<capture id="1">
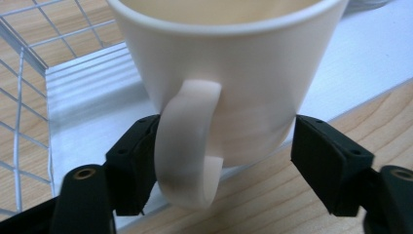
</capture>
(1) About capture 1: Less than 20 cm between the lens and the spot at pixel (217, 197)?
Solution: Yes.
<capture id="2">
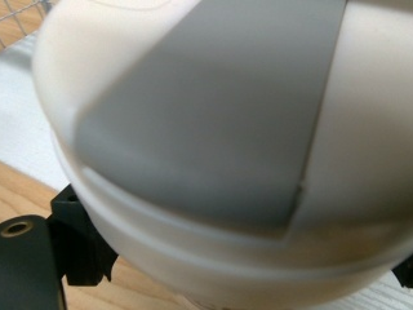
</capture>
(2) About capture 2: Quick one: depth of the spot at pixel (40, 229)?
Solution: 6.5 cm.
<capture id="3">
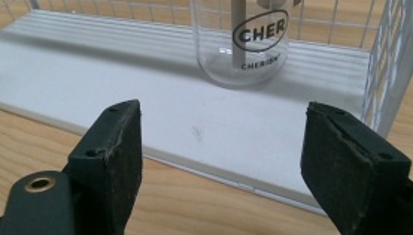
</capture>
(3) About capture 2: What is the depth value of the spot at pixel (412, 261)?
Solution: 6.9 cm.
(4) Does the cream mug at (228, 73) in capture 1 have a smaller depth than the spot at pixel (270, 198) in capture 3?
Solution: Yes.
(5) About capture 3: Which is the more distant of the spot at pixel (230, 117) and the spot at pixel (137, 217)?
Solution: The spot at pixel (230, 117).
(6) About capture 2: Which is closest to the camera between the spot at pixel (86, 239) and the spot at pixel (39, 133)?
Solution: The spot at pixel (86, 239).
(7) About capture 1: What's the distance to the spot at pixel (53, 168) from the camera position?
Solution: 13.2 cm.
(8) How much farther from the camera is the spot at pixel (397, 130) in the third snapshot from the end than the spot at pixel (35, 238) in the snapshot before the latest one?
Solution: 8.4 cm.
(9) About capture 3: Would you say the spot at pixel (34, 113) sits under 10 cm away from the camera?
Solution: No.
